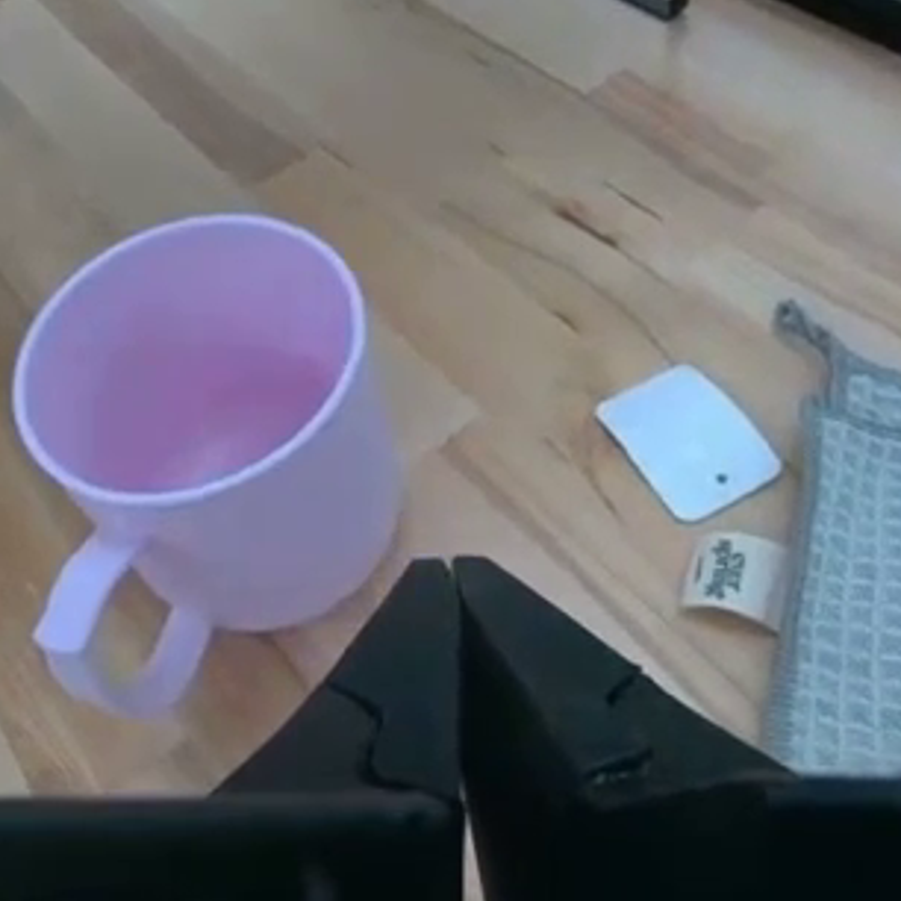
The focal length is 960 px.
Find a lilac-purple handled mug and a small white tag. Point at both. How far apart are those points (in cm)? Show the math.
Lilac-purple handled mug: pixel (198, 398), depth ≈ 28.5 cm
Small white tag: pixel (734, 572), depth ≈ 25.8 cm
Difference across the image ≈ 15.7 cm
Depth difference = 28.5 − 25.8 = 2.7 cm
Total distance = √(difference across the image² + depth difference²) = √(15.7² + 2.7²) = 15.9 cm
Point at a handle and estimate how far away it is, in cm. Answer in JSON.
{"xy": [98, 560], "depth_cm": 21.0}
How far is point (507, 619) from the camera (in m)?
0.086
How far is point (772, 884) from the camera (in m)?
0.040
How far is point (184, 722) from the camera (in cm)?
26.8
